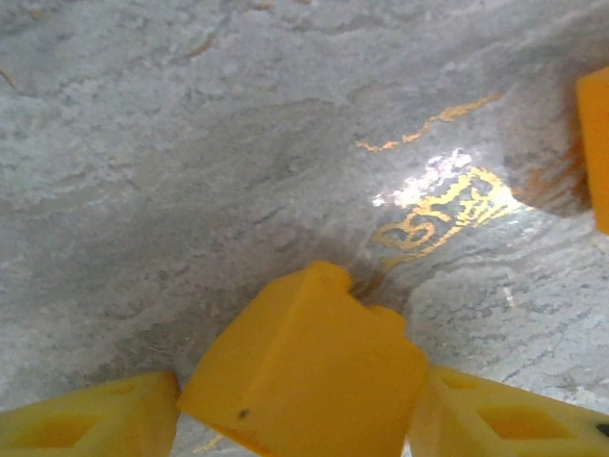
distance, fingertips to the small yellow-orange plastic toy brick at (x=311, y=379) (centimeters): 2.7
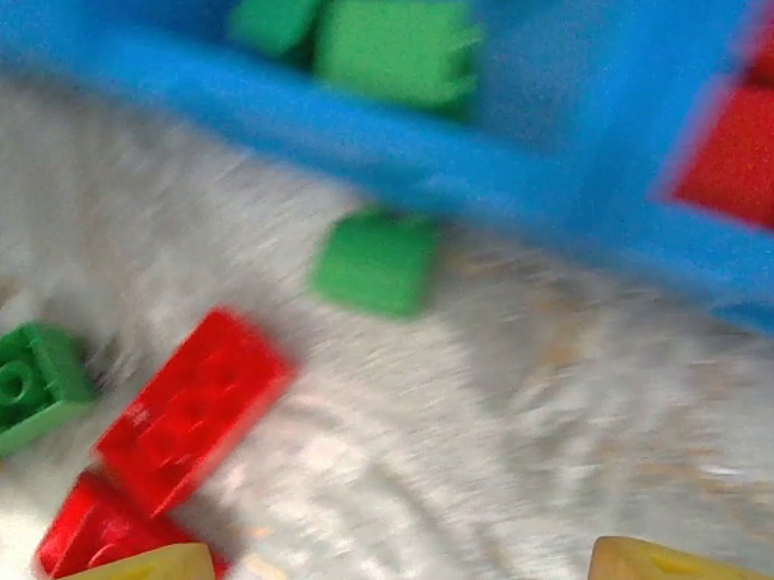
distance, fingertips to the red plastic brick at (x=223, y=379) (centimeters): 11.4
